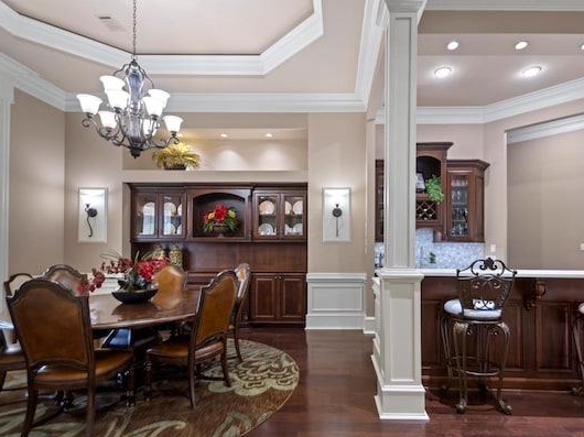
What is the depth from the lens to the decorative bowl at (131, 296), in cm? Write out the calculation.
Edge pixels: (111, 294), (156, 292)
Real size across the view ≈ 39.7 cm
Size in pixels = √((156 - 111)² + (294 - 292)²) = 45 px
Focal length ≈ 320 px
Distance from the camera = focal length × real size / size in pixels = 320 × 39.7 / 45 = 282.3 cm
